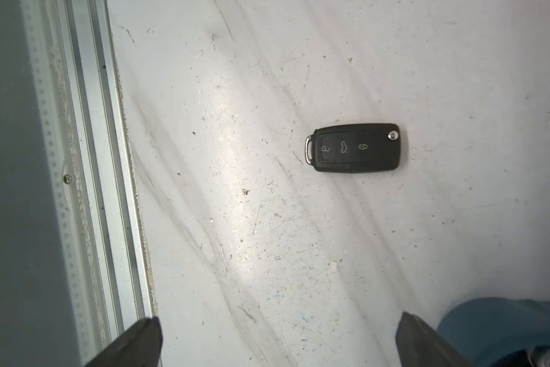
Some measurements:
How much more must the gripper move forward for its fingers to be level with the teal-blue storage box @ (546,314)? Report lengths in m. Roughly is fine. 0.04 metres
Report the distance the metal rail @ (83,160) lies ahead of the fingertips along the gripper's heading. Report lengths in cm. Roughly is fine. 19 centimetres
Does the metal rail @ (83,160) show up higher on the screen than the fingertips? yes
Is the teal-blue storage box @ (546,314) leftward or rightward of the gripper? right
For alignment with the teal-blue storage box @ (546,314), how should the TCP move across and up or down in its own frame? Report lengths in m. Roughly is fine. 0.16 metres to the right / 0.04 metres down
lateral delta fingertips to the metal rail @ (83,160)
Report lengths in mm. 207 millimetres to the left
